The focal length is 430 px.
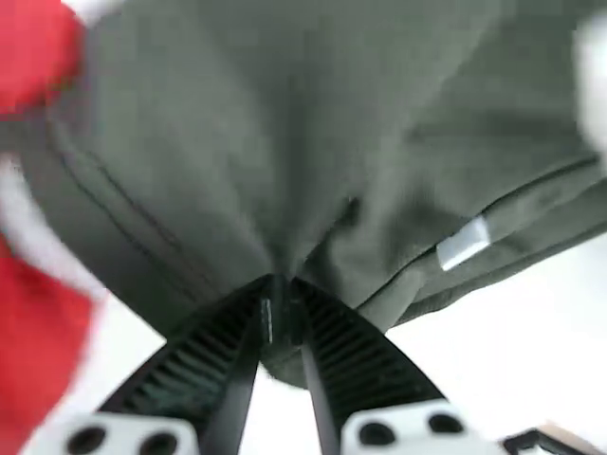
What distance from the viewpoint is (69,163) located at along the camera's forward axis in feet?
0.415

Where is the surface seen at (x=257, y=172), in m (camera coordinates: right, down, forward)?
(-0.014, -0.017, 0.132)

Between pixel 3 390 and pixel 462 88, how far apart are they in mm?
174

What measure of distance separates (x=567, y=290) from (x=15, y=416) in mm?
210

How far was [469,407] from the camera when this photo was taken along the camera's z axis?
7.69 inches

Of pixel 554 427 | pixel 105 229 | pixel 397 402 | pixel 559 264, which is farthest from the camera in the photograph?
pixel 554 427

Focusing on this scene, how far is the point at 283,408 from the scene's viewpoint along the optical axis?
189 millimetres

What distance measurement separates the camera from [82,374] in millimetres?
174

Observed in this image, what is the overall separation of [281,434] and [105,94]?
15.9 centimetres

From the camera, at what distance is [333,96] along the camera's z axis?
0.402 feet

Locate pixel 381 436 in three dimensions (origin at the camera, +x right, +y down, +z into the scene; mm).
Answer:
(13, 36, 74)

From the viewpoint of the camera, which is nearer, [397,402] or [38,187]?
[397,402]

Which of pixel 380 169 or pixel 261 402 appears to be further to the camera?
pixel 261 402

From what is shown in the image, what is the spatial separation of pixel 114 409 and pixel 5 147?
90 millimetres

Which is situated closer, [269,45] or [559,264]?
[269,45]

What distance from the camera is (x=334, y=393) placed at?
85 millimetres

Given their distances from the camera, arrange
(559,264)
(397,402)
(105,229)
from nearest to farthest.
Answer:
(397,402) → (105,229) → (559,264)

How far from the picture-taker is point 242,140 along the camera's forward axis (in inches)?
5.03

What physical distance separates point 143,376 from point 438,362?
13.3 cm

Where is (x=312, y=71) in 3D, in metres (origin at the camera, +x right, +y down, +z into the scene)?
(0.002, -0.044, 0.120)

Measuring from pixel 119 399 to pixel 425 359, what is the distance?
134 millimetres

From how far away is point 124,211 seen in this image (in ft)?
0.442

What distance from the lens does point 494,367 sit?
185 mm
